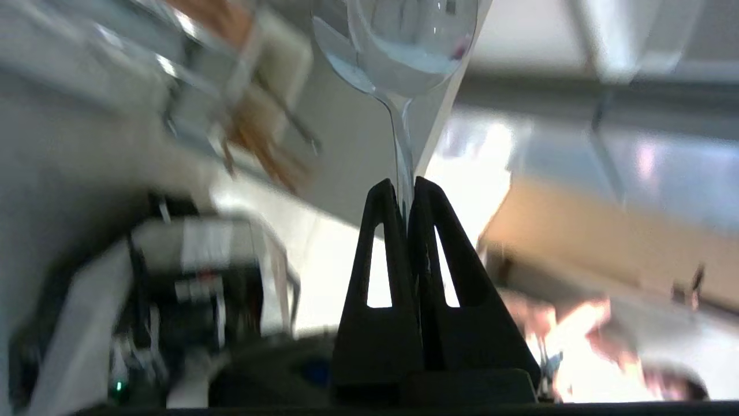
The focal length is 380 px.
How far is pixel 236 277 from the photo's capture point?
82.1 cm

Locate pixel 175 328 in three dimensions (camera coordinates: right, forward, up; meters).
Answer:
(-0.398, 0.766, -0.234)

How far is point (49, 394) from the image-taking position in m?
0.657

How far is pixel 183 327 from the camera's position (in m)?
0.775

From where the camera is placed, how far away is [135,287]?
27.77 inches

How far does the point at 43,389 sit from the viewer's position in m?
0.660

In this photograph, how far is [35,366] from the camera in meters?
0.667

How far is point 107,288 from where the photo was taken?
66.9 cm

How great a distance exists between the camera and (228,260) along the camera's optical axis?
0.807m

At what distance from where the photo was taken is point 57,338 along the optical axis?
65.6cm
